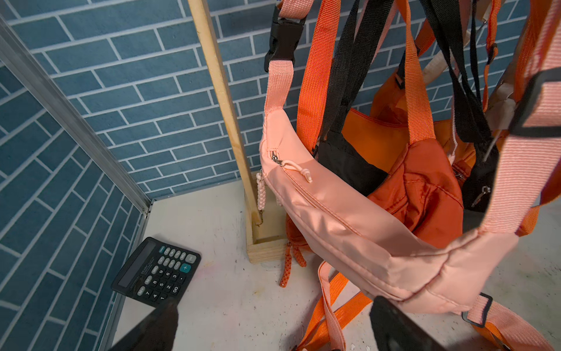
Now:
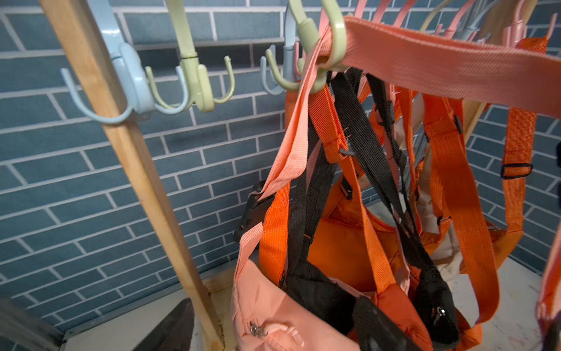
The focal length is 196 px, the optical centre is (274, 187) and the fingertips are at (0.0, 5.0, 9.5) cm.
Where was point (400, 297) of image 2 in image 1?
[437, 151]
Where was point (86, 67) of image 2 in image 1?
out of view
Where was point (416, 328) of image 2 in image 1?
[447, 185]
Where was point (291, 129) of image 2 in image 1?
out of view
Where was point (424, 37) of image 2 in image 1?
out of view
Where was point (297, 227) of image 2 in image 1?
[335, 90]
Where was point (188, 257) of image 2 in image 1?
[238, 130]
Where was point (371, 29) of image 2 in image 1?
out of view
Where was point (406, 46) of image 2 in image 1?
out of view
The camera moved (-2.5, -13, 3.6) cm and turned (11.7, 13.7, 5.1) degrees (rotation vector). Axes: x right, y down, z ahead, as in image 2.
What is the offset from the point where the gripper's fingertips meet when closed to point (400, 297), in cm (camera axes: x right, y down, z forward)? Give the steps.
In image 1: (437, 151)
Lens distortion: small, but non-square pixels can throw off triangulation
Estimated depth ≈ 24.3 cm
Right of the camera ≈ 15.7 cm
Down from the camera ≈ 12.7 cm
From the fingertips = (right, down, depth) − fingertips = (15.7, 12.7, 24.3) − (0.0, 5.0, 9.5) = (15.7, 7.7, 14.8) cm
Would the fingertips close on that exact spot? no
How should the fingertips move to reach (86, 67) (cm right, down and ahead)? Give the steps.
In image 1: out of view, so can't triangulate
Estimated depth ≈ 14.4 cm
Right of the camera ≈ -13.7 cm
Down from the camera ≈ -8.3 cm
From the fingertips = (right, down, depth) − fingertips = (-13.7, -8.3, 14.4) − (0.0, 5.0, 9.5) = (-13.7, -13.3, 4.9) cm
Would the fingertips close on that exact spot? no
